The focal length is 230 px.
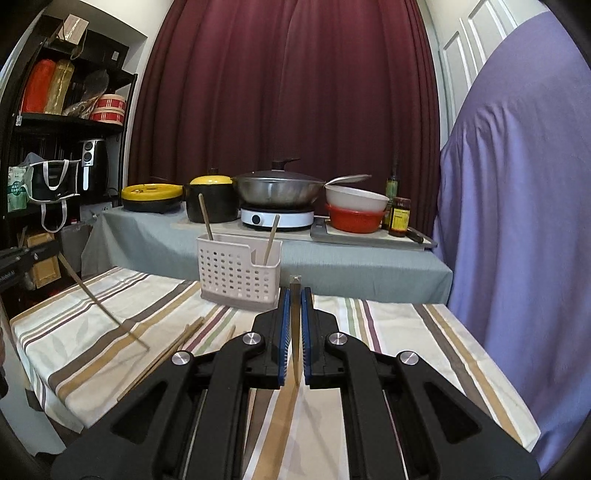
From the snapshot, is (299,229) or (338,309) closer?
(338,309)

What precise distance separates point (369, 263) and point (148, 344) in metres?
0.548

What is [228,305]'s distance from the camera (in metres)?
0.477

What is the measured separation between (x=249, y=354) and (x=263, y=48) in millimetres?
1391

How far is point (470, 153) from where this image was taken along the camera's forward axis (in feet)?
1.953

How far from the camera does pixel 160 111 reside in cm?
104.1

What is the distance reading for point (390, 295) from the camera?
58.4 centimetres

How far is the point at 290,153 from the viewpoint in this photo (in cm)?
105.2

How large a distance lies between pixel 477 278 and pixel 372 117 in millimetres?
854

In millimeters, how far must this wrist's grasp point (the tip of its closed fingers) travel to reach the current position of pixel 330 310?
389

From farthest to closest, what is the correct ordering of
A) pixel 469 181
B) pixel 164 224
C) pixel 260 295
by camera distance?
1. pixel 164 224
2. pixel 469 181
3. pixel 260 295

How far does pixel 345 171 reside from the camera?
105.0 centimetres

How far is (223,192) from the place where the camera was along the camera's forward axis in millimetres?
774

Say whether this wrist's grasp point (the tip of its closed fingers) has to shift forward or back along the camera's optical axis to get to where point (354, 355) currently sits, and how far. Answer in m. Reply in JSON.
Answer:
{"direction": "back", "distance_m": 0.064}

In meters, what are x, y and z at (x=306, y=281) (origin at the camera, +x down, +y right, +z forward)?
(0.115, 0.029, 0.609)

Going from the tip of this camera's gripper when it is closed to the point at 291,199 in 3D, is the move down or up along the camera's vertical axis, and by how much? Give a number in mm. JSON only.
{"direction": "up", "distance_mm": 151}

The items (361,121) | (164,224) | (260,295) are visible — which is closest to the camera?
(260,295)

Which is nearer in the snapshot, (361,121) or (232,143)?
(361,121)

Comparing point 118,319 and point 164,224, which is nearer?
point 118,319

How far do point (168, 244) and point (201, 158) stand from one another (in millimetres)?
658

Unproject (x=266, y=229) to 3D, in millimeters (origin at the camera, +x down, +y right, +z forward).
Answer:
(-27, -93, 721)

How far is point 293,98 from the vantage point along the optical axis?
0.969 meters

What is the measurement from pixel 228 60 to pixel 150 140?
2.179 ft

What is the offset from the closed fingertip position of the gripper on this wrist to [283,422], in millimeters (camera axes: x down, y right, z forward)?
(184, -16, 77)

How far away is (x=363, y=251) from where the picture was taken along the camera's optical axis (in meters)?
0.636

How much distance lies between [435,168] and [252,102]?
3.107 feet

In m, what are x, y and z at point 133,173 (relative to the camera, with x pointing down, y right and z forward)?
(-0.393, -0.986, 1.084)
